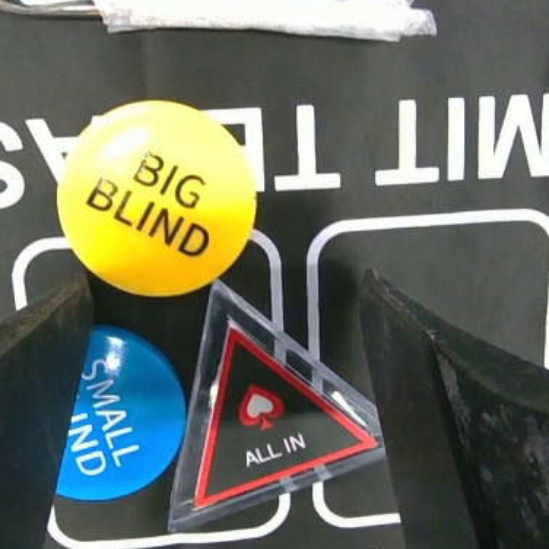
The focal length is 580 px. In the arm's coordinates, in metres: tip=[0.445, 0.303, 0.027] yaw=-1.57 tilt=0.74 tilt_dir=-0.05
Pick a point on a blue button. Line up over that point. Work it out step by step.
Blue button: at (129, 415)
Where the gripper would land: (224, 287)
Offset right in the image ≈ -0.026 m
Offset up in the image ≈ -0.034 m
Image right, in the arm's axes = (cos(yaw), sin(yaw)) = (cos(-1.57), sin(-1.57)) = (0.001, -1.000)
Image up, in the arm's axes = (-sin(yaw), cos(yaw)) = (1.000, 0.001)
Move = offset right × image right + offset up × image up = -0.026 × (0.001, -1.000) + (-0.034) × (1.000, 0.001) = (-0.034, 0.026) m
Target = tip + move = (0.445, 0.303) + (-0.034, 0.026) = (0.411, 0.329) m
Distance to move = √((-0.034)² + 0.026²) = 0.043 m
Already lined up (within 0.02 m)? 0.043 ≥ 0.02, so no
